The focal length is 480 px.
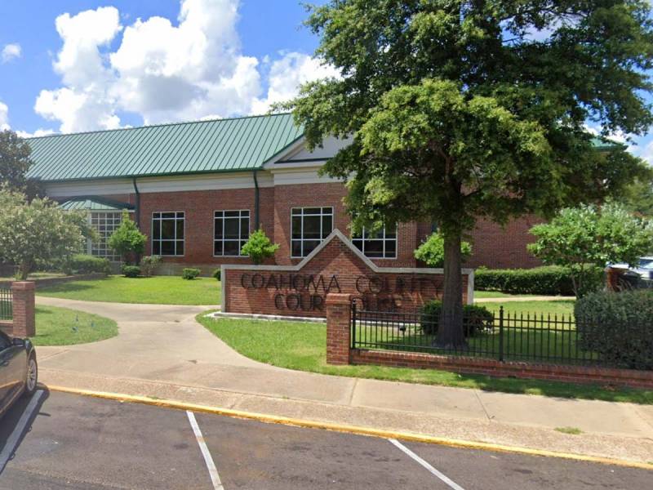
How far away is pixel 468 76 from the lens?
8.86 metres

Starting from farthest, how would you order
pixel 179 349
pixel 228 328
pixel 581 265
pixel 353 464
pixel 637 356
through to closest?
1. pixel 581 265
2. pixel 228 328
3. pixel 179 349
4. pixel 637 356
5. pixel 353 464

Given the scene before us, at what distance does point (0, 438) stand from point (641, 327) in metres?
9.09

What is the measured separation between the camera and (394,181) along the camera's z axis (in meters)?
8.02

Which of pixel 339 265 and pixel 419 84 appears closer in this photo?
pixel 419 84

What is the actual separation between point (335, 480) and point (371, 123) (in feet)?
17.4

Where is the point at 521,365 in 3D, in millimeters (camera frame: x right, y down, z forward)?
(3335, 2062, 8273)

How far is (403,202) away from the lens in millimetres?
9641

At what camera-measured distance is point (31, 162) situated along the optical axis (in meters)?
30.8

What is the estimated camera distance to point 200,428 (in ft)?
19.5

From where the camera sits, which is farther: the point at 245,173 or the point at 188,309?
the point at 245,173

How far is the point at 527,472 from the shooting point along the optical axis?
497cm

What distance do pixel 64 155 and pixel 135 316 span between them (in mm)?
24795

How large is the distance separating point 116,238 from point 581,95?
25.6 meters

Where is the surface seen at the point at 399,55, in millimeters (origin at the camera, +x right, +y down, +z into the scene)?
(1355, -3506, 8961)

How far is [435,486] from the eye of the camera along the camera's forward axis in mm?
4570

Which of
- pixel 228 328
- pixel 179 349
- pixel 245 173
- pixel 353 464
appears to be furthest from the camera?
pixel 245 173

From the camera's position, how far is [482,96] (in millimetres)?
7605

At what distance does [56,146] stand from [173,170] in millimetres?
12932

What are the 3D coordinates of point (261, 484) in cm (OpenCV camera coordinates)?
(-60, 221, 446)

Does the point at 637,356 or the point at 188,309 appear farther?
the point at 188,309

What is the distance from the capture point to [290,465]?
16.2 ft

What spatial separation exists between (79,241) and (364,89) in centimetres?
1727
